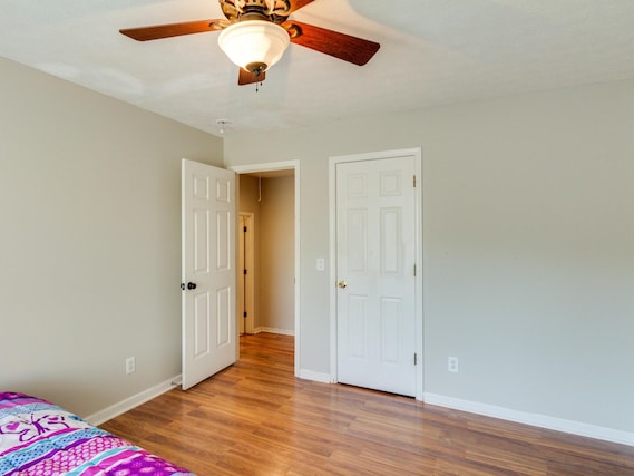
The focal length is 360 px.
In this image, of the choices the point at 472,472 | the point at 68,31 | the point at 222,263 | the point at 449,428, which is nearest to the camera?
the point at 68,31

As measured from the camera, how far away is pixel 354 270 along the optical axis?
3.26 metres

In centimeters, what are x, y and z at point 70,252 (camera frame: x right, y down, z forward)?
(-168, 10, 239)

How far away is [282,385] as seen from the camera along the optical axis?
3.29 m

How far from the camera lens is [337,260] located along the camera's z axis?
332cm

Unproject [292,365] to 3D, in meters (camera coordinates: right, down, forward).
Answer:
(-0.26, 1.36, 3.82)

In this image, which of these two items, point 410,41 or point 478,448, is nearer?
point 410,41

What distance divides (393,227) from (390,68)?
1310mm

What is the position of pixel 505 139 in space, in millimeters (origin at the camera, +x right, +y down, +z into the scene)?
(1403, -732, 2718)

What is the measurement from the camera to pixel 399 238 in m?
3.09

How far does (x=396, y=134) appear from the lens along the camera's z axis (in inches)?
121

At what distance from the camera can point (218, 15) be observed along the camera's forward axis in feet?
5.48

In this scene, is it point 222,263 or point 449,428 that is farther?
point 222,263

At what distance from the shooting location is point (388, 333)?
3.14 metres

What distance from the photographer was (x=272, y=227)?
524 centimetres

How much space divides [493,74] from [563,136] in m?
0.72

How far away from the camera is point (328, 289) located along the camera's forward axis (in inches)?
132

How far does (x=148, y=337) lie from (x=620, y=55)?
12.4 ft

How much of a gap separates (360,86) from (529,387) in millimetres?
2486

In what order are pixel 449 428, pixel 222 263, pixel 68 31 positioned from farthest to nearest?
pixel 222 263
pixel 449 428
pixel 68 31

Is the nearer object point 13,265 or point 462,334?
point 13,265

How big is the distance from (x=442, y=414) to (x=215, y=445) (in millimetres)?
1697

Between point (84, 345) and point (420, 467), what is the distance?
2.36 m
